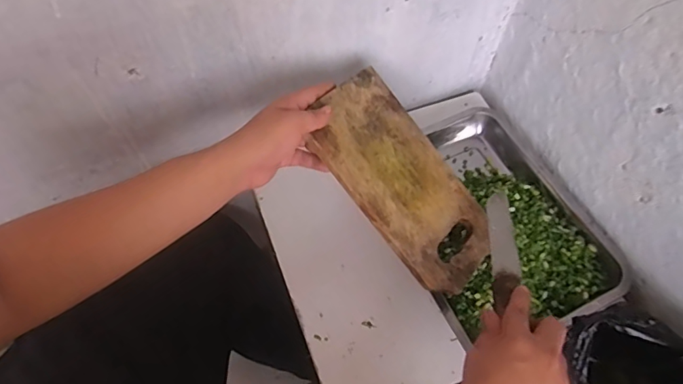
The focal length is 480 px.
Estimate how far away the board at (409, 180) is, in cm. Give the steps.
Endpoints: (324, 93), (469, 279)
Actual span: about 28.8 cm
Span in the image = sqrt((469 - 324)^2 + (279 - 93)^2) = 236 px
Distance from the camera = focal length * actual span / span in the image = 480 * 28.8 / 236 = 58.6 cm
